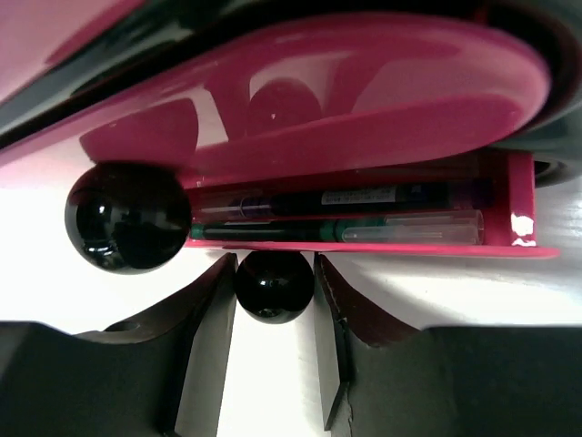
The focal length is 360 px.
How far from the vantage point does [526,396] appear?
0.099 ft

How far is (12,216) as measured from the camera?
19.00 inches

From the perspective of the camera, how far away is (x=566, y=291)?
10.9 centimetres

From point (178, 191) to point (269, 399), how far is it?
0.13m

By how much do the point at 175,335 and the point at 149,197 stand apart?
3.5cm

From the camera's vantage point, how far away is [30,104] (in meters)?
0.07

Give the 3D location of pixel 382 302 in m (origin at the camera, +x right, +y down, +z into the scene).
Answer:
(0.037, 0.032, 0.146)

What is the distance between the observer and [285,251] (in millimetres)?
131

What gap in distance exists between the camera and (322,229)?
115mm

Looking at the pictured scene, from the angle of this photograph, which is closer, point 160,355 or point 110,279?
point 160,355

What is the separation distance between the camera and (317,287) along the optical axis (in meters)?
0.12

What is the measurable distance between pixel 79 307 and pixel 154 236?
0.30 meters

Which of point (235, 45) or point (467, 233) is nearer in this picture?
point (235, 45)

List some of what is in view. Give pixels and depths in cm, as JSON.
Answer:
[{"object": "pink drawer", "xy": [382, 248], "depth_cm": 9.8}]

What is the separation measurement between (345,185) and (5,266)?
562 millimetres

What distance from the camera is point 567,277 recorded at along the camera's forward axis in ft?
0.36

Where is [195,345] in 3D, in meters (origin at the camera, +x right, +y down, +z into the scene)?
(-0.021, 0.027, 0.079)

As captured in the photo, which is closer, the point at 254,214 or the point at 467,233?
the point at 467,233
